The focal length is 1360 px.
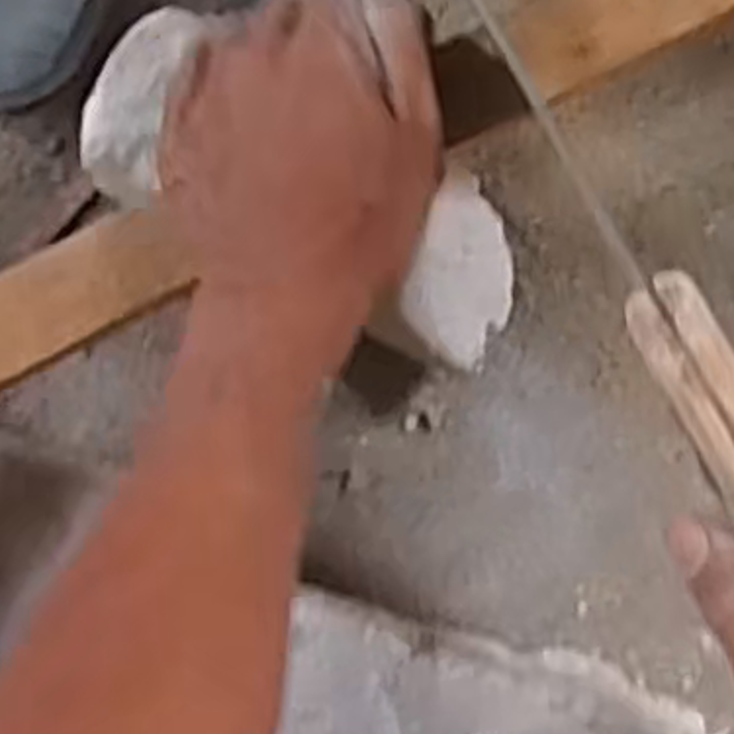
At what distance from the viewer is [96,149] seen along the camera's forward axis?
561mm

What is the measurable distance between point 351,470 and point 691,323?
264 mm

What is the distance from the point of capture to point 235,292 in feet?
1.373

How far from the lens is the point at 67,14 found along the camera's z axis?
1.978ft

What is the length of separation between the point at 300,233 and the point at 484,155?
20.4cm

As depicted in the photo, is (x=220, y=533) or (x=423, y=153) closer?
(x=220, y=533)

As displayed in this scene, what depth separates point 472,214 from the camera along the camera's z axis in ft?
1.875

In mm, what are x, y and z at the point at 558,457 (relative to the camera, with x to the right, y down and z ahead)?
(87, 41, 610)

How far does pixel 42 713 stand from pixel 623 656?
379mm

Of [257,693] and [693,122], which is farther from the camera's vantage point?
[693,122]

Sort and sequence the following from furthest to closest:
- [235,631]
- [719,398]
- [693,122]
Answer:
[693,122] → [719,398] → [235,631]

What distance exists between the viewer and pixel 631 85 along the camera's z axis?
0.591 metres

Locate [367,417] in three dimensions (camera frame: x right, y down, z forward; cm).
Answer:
(0.0, 2.3, 61.7)

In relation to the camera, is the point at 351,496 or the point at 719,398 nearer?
the point at 719,398

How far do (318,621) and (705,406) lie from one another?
0.750 ft

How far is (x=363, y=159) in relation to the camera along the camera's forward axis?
0.427 m

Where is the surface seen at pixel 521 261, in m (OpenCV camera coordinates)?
(0.069, -0.047, 0.602)

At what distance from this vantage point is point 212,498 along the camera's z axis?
0.345 meters

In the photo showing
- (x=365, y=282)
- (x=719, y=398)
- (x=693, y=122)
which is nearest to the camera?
(x=719, y=398)

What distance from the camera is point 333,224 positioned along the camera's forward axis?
42.4cm

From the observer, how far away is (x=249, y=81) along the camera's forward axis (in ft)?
1.477

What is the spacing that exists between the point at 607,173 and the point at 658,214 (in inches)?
1.13

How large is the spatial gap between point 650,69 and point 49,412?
0.317 m
